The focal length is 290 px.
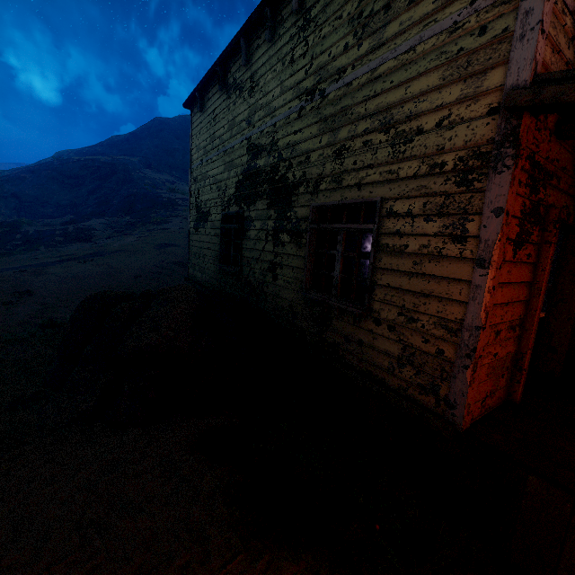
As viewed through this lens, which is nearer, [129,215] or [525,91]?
[525,91]

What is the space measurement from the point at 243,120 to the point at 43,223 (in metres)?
27.5

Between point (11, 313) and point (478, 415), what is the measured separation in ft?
37.8

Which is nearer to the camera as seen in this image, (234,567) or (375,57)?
(234,567)

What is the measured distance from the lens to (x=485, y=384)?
3.11 meters

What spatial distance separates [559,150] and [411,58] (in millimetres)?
1865

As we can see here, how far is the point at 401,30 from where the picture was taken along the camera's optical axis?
3326 mm

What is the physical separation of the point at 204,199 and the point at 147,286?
6456 mm

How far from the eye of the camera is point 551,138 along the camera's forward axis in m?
2.87

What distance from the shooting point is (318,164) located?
458 cm

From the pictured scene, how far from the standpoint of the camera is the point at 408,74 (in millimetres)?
3273

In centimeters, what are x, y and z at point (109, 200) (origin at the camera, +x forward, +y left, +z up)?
(2845, 1765, 858)

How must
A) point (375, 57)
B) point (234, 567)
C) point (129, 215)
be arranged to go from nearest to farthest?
point (234, 567)
point (375, 57)
point (129, 215)

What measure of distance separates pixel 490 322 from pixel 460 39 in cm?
279

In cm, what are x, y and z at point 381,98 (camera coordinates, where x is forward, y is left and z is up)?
(359, -117, 236)

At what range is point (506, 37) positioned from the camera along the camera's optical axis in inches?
98.9

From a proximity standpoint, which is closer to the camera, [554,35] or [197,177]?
[554,35]

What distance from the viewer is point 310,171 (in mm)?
4754

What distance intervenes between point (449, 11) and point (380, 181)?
66.3 inches

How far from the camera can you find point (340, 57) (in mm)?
4145

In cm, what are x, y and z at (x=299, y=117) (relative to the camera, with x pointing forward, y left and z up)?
(497, -21, 294)

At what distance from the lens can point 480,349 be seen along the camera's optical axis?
279 cm

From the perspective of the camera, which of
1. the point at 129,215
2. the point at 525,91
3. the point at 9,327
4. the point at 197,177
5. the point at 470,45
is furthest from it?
the point at 129,215
